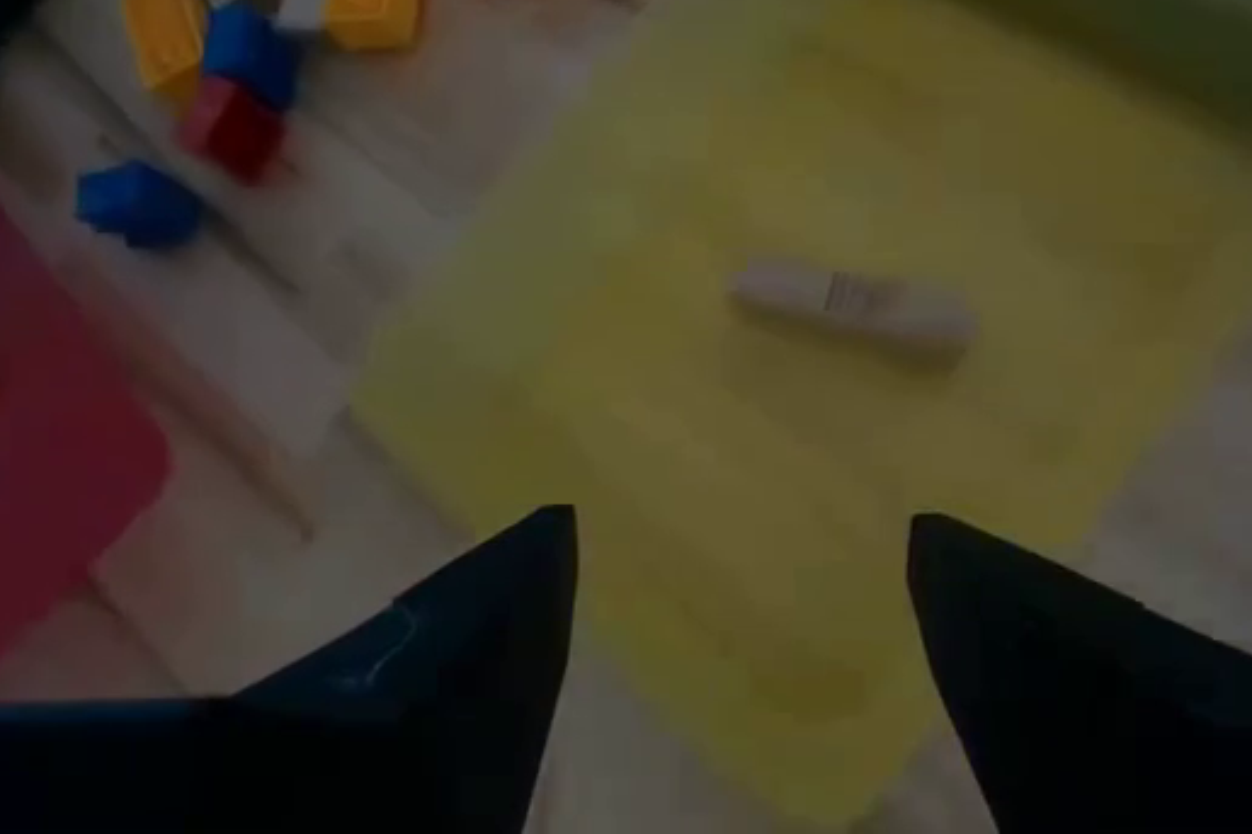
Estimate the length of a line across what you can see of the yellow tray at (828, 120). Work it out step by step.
Physical span ≈ 20.3 cm
Edges: (640, 34), (1142, 447)
Span in pixels = √((1142 − 640)² + (447 − 34)²) = 650 px
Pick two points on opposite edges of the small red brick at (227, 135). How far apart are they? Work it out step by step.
Physical span ≈ 3.1 cm
Edges: (213, 159), (251, 97)
Span in pixels = √((251 − 213)² + (159 − 97)²) = 73 px
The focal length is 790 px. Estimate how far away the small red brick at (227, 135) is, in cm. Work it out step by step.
Distance = focal length × physical span ÷ span in pixels = 790 × 3.1 ÷ 73 = 33.5 cm
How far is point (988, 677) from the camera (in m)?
0.085
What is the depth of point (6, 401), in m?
0.350
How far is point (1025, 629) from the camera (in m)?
0.077
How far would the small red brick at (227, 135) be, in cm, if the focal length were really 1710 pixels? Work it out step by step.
Distance = focal length × physical span ÷ span in pixels = 1710 × 3.1 ÷ 73 = 72.6 cm
